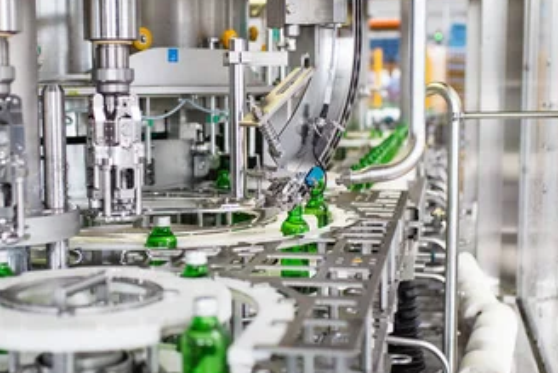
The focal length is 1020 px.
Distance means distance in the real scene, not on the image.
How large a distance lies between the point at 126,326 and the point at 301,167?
1908 mm

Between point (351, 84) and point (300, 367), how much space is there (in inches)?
65.4

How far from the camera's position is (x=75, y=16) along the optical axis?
13.1ft

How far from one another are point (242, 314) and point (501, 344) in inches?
103

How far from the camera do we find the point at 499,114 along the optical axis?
425cm

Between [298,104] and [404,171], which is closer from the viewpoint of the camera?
[404,171]

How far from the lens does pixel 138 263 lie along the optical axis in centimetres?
253

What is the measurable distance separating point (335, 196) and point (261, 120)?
44.3 inches

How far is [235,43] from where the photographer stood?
3.13m

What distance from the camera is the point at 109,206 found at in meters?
2.45

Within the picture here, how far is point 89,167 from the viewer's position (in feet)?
8.14

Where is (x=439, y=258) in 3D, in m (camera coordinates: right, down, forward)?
(1.03, 0.46, 6.64)

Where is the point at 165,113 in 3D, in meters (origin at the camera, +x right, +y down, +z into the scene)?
(-0.46, -0.30, 4.14)

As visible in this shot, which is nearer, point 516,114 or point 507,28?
point 516,114

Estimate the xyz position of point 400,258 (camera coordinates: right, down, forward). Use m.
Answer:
(0.42, 0.25, 3.54)

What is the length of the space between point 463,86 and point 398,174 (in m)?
6.55

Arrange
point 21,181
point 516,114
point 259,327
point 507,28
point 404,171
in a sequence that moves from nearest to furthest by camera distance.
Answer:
point 259,327, point 21,181, point 404,171, point 516,114, point 507,28

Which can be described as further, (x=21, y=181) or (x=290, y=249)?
(x=290, y=249)

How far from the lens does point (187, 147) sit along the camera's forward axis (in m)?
4.30

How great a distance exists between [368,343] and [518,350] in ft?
14.1

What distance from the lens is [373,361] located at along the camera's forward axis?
204cm

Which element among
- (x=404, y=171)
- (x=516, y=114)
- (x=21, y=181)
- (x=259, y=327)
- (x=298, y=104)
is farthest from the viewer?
(x=516, y=114)

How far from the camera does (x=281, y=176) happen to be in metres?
3.40
